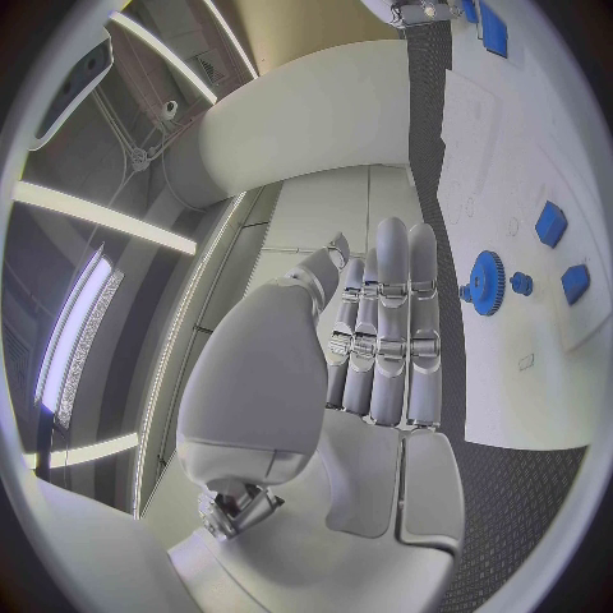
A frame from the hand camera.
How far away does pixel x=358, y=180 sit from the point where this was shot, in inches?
The depth is 53.0 in.
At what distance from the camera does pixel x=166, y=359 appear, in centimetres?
Around 120.0 cm.
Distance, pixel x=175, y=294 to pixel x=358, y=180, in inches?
Best guess: 72.7 in.
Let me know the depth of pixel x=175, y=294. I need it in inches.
Pixel x=175, y=294 sits about 52.2 in away.
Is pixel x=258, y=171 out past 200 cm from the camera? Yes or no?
no
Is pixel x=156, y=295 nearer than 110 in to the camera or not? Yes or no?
yes
